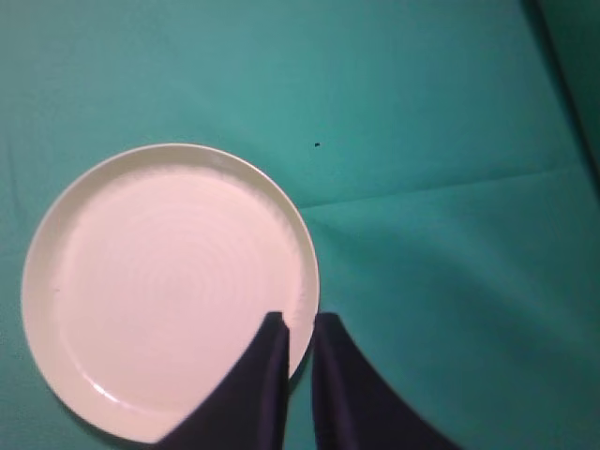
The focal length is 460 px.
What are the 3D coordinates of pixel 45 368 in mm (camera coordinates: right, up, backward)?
(-158, -99, -286)

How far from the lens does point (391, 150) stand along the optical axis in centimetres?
33.2

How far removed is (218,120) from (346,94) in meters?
0.10

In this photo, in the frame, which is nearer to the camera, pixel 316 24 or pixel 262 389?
pixel 262 389

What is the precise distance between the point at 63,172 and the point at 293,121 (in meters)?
0.17

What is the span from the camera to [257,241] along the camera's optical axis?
1.041ft

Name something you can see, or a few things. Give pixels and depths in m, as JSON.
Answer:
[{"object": "plate", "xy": [160, 282], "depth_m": 0.314}]

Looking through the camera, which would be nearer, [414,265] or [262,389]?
[262,389]

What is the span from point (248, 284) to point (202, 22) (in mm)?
198

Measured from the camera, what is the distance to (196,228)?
32.0 cm

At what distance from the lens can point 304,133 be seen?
0.34 metres

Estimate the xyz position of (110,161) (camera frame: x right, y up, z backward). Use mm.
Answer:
(-130, 31, -313)

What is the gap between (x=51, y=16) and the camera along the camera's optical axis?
1.143 ft

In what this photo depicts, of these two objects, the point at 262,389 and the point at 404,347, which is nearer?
the point at 262,389

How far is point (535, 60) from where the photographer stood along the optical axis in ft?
1.12

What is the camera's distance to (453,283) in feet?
1.04

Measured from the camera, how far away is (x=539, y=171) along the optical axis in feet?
1.08

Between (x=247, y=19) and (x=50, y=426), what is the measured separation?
31.2 cm
